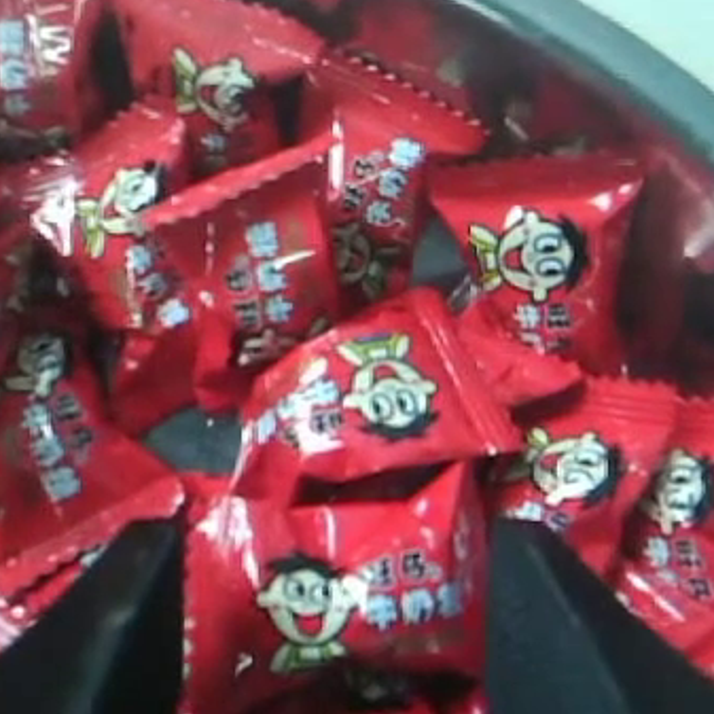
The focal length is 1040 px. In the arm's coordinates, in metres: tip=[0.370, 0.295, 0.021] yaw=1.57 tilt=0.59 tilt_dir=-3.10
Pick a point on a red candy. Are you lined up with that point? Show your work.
Red candy: pixel (541, 221)
Where the gripper would land: (338, 588)
Error right in the image ≈ 0.029 m
Error up in the image ≈ 0.051 m
Image right, in the arm's axes = (cos(yaw), sin(yaw)) = (cos(1.57), sin(1.57)) = (0.001, 1.000)
Image up, in the arm's axes = (-sin(yaw), cos(yaw)) = (-1.000, 0.001)
Move = error right × image right + error up × image up = 0.029 × (0.001, 1.000) + 0.051 × (-1.000, 0.001) = (-0.051, 0.029) m
Target = tip + move = (0.370, 0.295) + (-0.051, 0.029) = (0.319, 0.324) m
Length of the move = √((-0.051)² + 0.029²) = 0.059 m
Lined up (within 0.02 m)? 0.059 ≥ 0.02, so no
